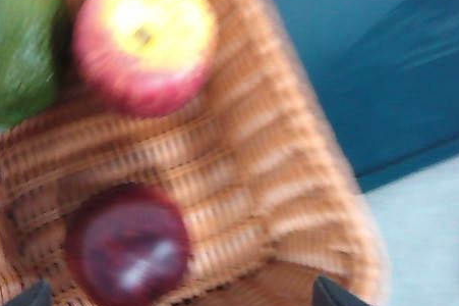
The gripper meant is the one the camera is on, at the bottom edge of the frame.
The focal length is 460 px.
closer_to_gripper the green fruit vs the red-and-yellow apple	red-and-yellow apple
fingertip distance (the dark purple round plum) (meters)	0.080
